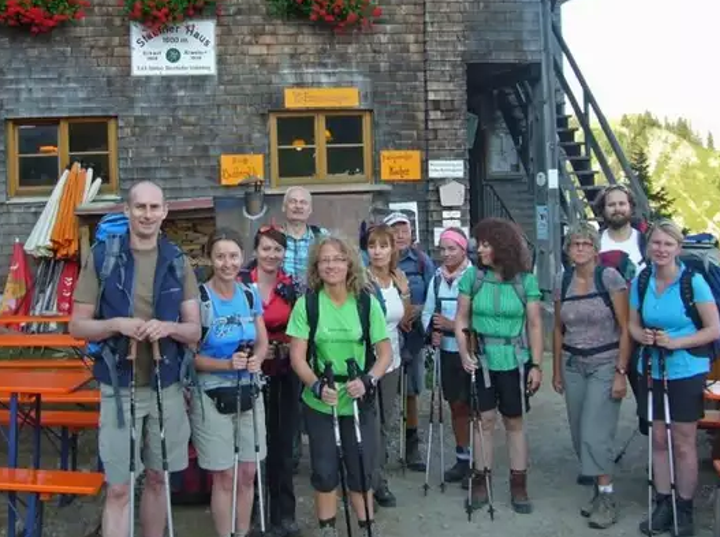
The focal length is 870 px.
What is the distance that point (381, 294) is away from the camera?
5.34 meters

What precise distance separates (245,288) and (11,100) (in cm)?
809

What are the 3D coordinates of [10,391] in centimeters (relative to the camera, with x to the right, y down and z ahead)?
(-185, 65, 456)

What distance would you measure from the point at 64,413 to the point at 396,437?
2.70 meters

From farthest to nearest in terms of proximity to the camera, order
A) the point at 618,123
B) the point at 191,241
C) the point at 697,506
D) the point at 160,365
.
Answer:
the point at 618,123 → the point at 191,241 → the point at 697,506 → the point at 160,365

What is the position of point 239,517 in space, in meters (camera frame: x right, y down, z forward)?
(-0.61, 1.26, 4.48)

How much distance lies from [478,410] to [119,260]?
101 inches

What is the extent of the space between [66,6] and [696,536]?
9.51 m

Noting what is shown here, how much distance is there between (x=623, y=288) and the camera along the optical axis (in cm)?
543

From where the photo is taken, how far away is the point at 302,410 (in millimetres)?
5054

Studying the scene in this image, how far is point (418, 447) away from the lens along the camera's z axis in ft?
22.4

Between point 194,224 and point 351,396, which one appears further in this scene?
point 194,224

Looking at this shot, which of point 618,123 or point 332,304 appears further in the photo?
point 618,123

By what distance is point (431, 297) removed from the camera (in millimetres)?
6174

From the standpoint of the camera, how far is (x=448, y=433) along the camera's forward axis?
24.5ft

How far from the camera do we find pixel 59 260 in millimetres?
10826

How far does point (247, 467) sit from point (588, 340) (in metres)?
2.25

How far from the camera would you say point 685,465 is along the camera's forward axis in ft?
16.8

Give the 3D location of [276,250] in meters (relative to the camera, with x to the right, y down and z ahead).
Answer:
(-0.47, -0.10, 4.87)

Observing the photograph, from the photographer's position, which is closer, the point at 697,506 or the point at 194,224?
the point at 697,506

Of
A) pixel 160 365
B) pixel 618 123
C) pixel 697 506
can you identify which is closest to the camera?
pixel 160 365

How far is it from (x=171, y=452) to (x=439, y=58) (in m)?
8.76

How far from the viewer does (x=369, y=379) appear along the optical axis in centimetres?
451
